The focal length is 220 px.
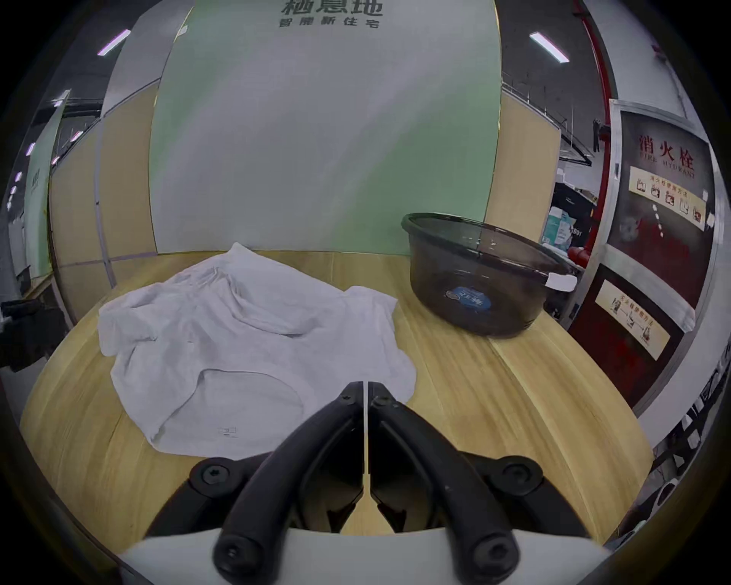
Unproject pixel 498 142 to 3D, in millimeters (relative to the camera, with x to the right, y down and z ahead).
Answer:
(457, -516, 532)

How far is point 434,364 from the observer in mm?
285

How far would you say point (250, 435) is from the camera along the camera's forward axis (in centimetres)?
16.8

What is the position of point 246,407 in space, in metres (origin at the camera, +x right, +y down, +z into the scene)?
(-0.132, 0.127, 0.194)

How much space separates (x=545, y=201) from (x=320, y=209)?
928 millimetres

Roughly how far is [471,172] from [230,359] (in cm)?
75.3

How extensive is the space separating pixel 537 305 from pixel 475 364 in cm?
14.6

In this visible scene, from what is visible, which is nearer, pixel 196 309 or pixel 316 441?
pixel 316 441

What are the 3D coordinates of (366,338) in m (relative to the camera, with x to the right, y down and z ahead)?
(0.002, 0.064, 0.300)

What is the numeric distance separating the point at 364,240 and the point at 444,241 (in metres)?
0.37

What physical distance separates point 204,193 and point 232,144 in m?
0.17

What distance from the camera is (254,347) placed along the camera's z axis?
27.2 centimetres

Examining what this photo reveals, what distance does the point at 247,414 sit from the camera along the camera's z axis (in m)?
0.19

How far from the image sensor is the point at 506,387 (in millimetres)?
246

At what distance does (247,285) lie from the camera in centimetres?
41.0

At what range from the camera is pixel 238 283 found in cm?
40.8

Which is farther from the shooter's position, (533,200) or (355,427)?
(533,200)

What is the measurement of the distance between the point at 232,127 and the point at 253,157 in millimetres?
125

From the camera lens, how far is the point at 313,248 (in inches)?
24.45

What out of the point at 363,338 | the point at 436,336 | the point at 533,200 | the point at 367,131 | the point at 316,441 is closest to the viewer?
the point at 316,441

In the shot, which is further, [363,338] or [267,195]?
[267,195]

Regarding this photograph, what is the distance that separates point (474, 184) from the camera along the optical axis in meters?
0.57

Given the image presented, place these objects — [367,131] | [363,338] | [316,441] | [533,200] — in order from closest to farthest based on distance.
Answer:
[316,441] → [363,338] → [367,131] → [533,200]
